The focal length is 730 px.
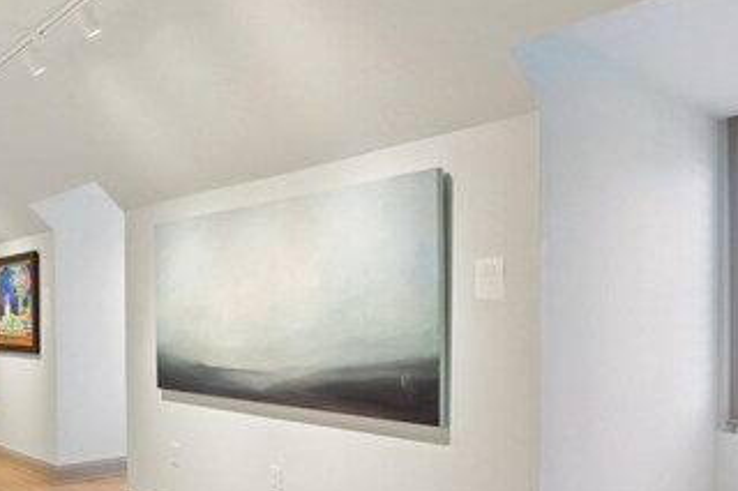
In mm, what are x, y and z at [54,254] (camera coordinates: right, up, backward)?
(-2731, -65, -5973)

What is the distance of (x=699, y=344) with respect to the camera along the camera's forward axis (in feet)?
13.6

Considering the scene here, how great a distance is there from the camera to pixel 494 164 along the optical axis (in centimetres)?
308

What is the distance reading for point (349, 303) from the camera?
3469mm

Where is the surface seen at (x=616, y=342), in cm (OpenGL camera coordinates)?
(105, -44, -341)

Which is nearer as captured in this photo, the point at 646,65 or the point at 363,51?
the point at 363,51

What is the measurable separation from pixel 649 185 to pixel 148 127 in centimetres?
256

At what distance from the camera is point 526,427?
2.89 metres

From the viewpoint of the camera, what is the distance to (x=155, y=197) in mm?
4656

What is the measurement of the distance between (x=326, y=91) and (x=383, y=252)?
749 mm

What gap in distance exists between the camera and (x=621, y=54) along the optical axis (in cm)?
341

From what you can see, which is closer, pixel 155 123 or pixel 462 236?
pixel 462 236

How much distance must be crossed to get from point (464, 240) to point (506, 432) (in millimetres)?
790

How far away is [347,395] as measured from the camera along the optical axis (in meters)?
3.44

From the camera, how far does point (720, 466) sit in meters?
4.27

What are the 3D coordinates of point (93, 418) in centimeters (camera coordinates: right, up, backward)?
(-245, -153, -604)

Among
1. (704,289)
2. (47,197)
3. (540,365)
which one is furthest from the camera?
(47,197)

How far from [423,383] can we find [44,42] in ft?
8.13

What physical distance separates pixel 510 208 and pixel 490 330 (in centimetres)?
49

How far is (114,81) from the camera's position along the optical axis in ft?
12.4

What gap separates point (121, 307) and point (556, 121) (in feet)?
14.8

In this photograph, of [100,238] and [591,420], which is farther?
[100,238]

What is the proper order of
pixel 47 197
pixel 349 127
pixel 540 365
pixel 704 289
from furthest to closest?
pixel 47 197
pixel 704 289
pixel 349 127
pixel 540 365
